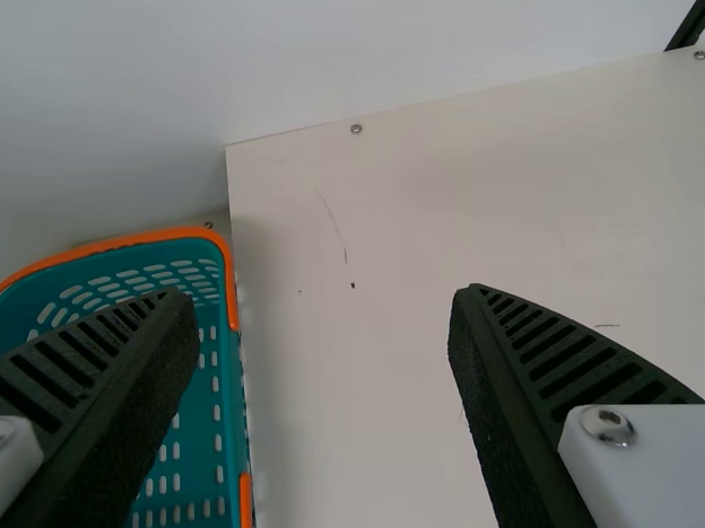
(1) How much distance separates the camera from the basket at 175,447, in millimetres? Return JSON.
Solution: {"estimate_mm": 563}
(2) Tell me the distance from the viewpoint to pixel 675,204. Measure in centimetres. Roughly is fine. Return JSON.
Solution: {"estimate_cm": 47}
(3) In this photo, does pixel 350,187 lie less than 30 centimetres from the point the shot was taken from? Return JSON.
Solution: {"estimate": false}
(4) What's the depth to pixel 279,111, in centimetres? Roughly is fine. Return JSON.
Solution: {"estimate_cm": 54}
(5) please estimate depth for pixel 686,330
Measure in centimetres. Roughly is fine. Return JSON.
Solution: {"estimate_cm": 42}
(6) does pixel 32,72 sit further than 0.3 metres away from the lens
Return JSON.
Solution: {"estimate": true}
